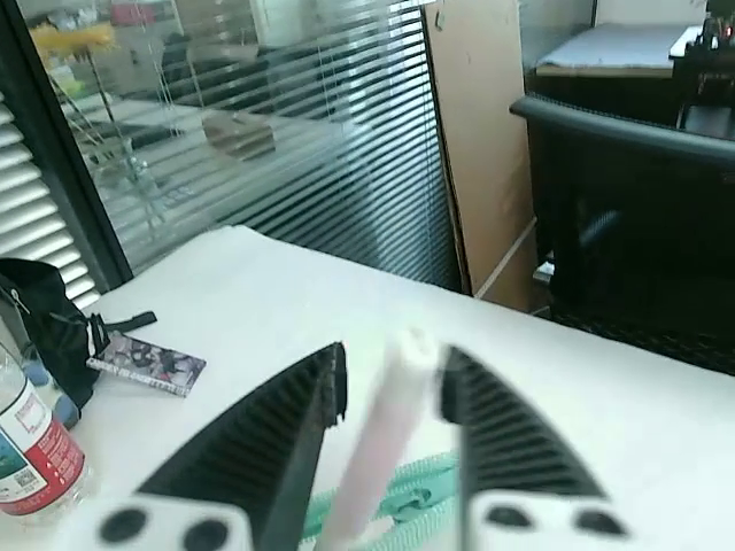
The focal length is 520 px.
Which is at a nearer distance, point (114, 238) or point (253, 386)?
point (253, 386)

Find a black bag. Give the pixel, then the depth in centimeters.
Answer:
(46, 321), 44.5 centimeters

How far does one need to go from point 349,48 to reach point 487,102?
1.165 feet

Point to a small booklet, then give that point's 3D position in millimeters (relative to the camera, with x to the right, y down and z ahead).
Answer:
(147, 362), at (-229, 86, 517)

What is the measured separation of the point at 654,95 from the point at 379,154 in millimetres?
676

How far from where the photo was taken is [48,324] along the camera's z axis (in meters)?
0.447

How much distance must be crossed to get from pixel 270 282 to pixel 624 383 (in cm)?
40.7

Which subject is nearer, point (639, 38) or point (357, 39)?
point (357, 39)

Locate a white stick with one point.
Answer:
[386, 449]

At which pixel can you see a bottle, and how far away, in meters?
(29, 449), 0.352 meters

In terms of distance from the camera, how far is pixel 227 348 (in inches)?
21.75

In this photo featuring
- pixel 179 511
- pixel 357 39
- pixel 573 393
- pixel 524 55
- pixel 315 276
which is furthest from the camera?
pixel 524 55

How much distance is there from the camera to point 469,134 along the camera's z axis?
1.067 meters

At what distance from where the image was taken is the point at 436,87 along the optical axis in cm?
95.5

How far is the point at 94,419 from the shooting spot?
489 mm

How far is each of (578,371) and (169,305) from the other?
46.5 cm

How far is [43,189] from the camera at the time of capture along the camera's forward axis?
59.5cm

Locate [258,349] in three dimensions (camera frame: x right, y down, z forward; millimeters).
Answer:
(-126, 78, 545)

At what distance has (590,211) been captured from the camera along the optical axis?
22.10 inches

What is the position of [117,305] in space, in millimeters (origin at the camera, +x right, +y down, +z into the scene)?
(-321, 37, 641)

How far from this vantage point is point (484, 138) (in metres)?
1.118
